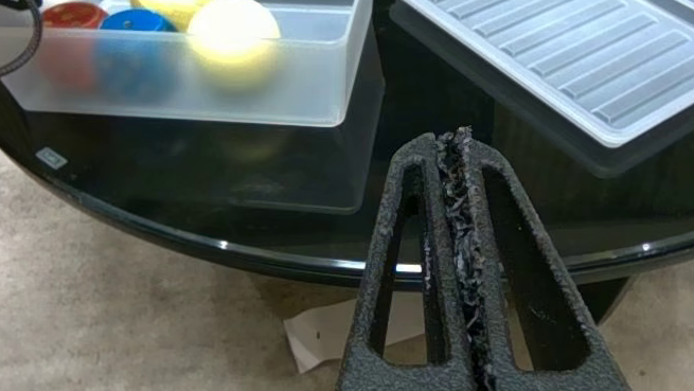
pixel (185, 353) depth value - 831 millimetres
depth reading for pixel (206, 365) - 820 millimetres
depth to pixel (241, 22) - 458 millimetres
